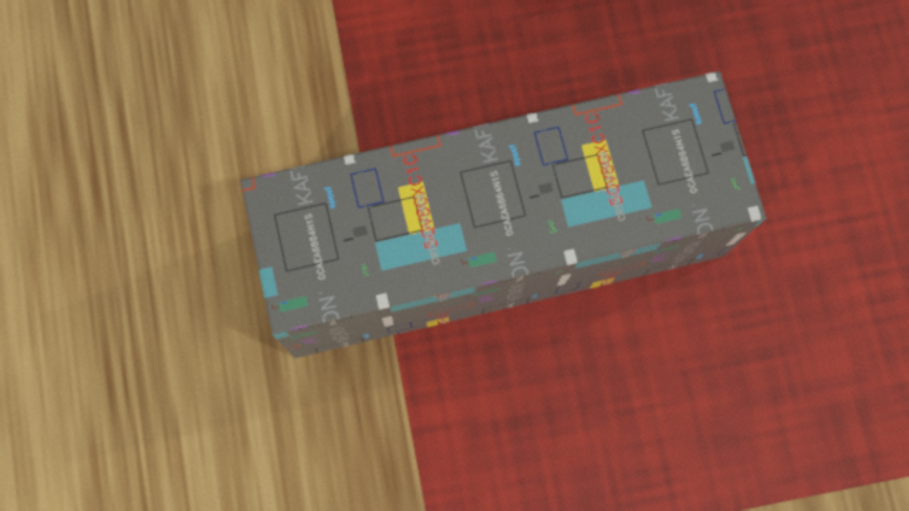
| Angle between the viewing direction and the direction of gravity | 13° |
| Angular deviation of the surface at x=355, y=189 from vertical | 90° |
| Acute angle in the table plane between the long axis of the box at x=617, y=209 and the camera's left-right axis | 14° |
